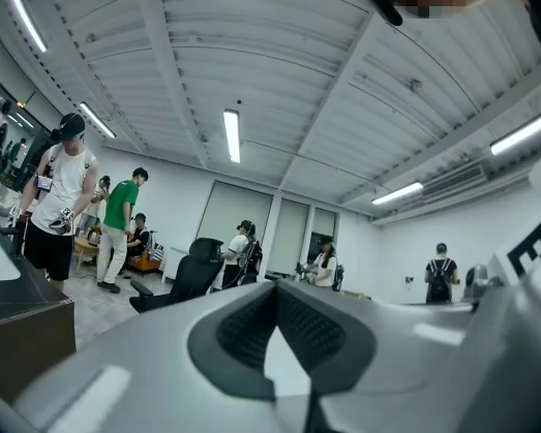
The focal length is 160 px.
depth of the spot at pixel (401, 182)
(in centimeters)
242.7 cm
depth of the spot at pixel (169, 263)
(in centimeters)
257.6 cm
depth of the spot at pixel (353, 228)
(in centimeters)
384.4 cm
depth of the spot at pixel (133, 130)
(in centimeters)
248.0 cm
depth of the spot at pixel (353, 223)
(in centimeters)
387.7 cm
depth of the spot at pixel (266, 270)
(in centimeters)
345.2 cm
